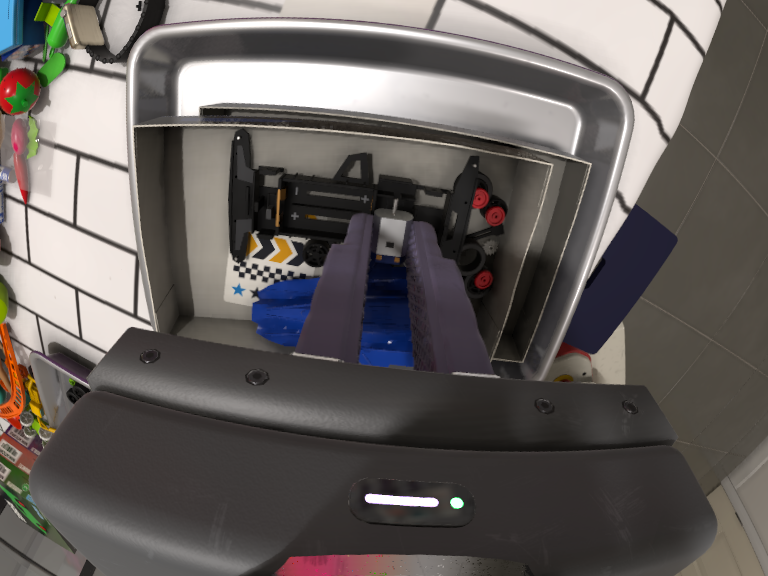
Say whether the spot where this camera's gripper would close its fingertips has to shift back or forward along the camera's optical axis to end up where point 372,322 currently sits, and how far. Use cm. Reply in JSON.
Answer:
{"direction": "forward", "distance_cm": 2.3}

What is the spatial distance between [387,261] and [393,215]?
24 millimetres

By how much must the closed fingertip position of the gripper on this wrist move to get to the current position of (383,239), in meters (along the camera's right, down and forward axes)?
(-0.003, 0.001, -0.008)

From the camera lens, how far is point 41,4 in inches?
6.25

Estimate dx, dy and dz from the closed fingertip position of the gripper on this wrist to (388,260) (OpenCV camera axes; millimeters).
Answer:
(-1, 12, -3)

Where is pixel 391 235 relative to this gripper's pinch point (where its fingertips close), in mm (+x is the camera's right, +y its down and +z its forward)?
(1, 0, -10)

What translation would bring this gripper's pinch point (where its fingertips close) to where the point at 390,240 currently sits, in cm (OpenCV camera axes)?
(0.0, 0.2, -0.8)

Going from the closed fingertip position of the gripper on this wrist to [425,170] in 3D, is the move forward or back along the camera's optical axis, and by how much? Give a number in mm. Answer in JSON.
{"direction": "forward", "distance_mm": 25}

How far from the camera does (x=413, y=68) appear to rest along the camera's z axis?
211mm

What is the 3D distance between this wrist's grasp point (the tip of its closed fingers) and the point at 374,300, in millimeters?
43

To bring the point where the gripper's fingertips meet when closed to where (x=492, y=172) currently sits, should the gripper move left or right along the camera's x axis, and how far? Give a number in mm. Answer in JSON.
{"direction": "right", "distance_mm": 66}

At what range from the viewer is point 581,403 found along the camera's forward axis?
3.01 inches

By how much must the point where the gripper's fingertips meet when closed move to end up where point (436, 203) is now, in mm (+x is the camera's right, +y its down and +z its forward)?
(30, -27, 37)

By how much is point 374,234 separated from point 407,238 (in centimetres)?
1.7

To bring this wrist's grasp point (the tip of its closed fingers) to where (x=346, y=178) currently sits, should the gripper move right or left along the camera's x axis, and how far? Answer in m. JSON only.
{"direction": "left", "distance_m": 0.025}

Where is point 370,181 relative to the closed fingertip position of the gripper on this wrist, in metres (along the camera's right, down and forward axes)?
(-0.011, -0.038, 0.024)

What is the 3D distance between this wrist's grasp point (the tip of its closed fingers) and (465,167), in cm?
6.2

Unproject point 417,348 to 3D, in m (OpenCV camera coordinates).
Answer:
(0.011, 0.020, 0.131)

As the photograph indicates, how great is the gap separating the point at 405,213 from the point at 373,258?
0.029 m

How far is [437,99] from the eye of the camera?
22.1cm
